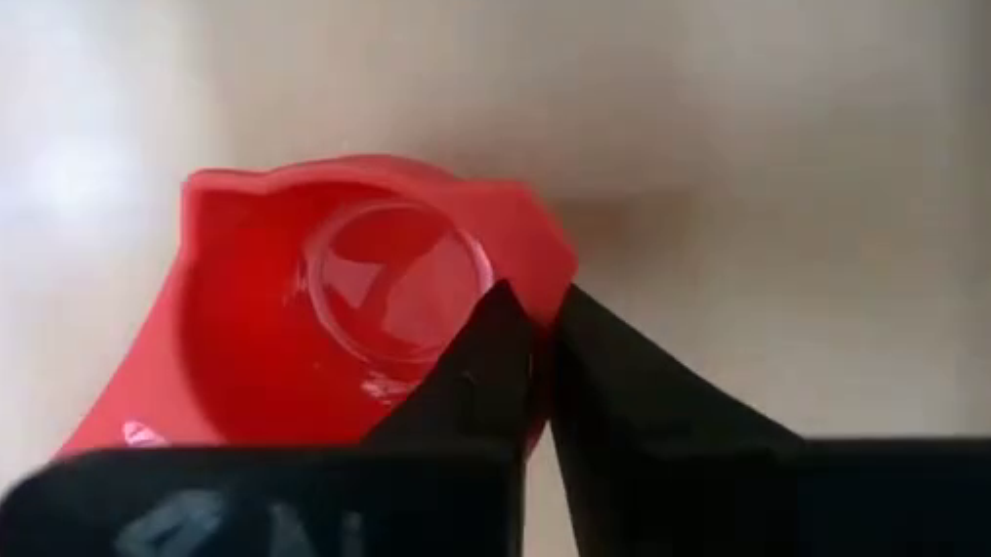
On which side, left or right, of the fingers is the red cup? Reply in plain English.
Left, that's it.
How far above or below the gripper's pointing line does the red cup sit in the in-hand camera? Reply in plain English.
Approximately 5 mm up.
